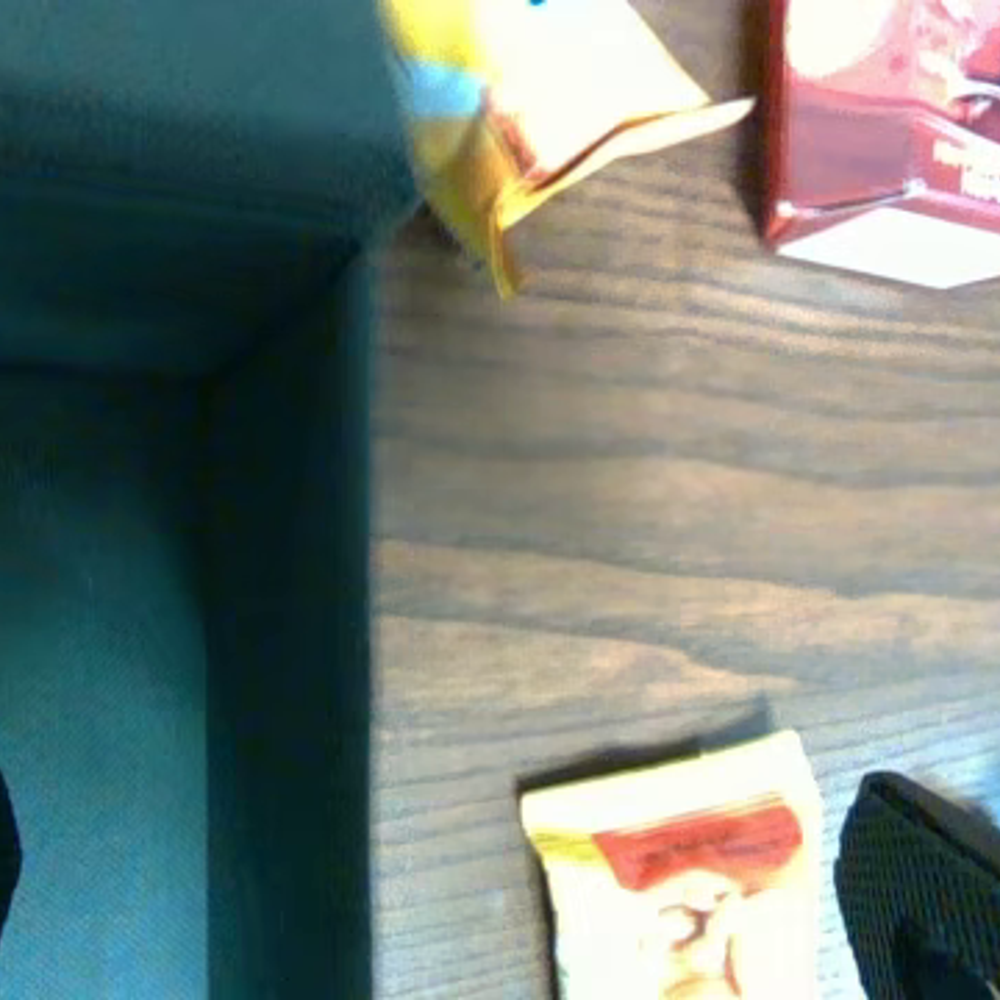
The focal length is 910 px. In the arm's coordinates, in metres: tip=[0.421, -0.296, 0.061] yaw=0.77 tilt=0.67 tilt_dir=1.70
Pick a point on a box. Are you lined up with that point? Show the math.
Box: pixel (943, 137)
Where the gripper would land, going straight down: (249, 718)
Gap right in the picture: about 0.123 m
Gap up in the picture: about 0.112 m
Picture right, in the arm's axes = (cos(yaw), sin(yaw)) = (cos(0.77), sin(0.77)) = (0.718, 0.696)
Picture up, in the arm's axes = (-sin(yaw), cos(yaw)) = (-0.696, 0.718)
Move = gap right * picture right + gap up * picture up = 0.123 * (0.718, 0.696) + 0.112 * (-0.696, 0.718) = (0.010, 0.166) m
Target = tip + move = (0.421, -0.296) + (0.010, 0.166) = (0.431, -0.130) m
Distance to move = sqrt(0.010^2 + 0.166^2) = 0.166 m
Lined up (within 0.02 m)? 0.166 >= 0.02, so no
